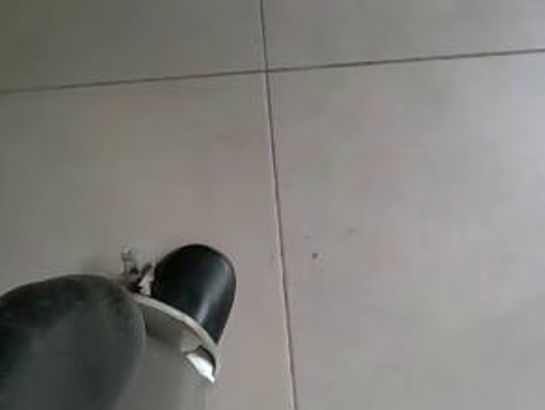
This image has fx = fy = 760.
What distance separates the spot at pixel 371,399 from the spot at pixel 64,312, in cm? 60.2
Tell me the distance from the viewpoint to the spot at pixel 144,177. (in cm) 66.1
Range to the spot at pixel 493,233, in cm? 66.3
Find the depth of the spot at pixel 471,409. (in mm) 655
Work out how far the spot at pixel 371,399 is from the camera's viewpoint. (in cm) 65.4
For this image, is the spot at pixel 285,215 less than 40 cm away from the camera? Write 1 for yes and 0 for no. 0
